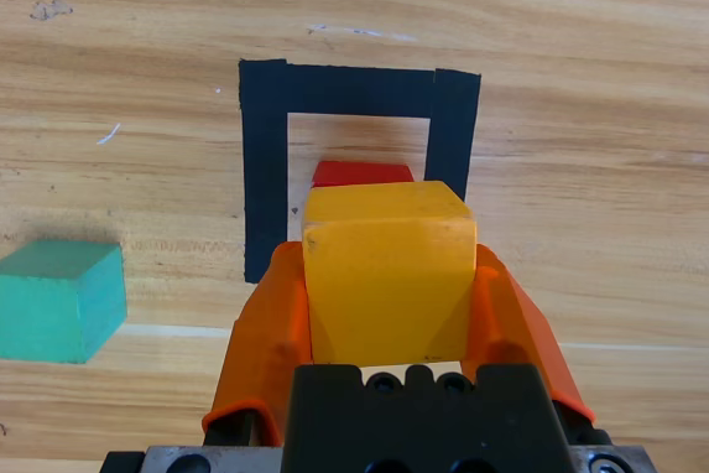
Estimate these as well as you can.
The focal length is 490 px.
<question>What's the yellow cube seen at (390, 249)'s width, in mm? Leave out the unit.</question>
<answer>40</answer>
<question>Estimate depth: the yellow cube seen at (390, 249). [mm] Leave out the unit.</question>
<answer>114</answer>
